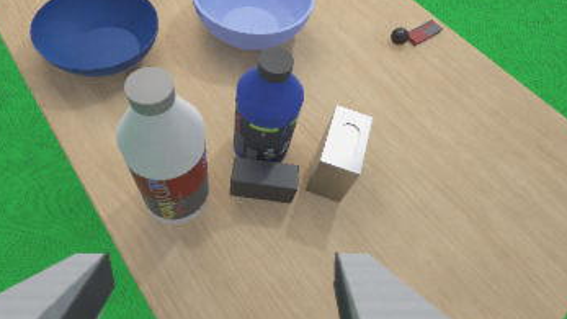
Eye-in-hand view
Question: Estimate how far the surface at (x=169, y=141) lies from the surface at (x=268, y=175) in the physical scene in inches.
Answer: 5

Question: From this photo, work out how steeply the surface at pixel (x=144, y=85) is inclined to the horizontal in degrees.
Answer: 0

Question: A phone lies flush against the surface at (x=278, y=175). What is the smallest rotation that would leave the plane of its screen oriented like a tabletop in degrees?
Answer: 0

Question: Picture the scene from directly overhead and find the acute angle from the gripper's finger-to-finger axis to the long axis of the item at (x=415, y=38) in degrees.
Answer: 36

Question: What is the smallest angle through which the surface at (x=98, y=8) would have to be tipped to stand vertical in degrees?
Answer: 38

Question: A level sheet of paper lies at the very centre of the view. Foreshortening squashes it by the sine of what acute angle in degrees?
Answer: 62

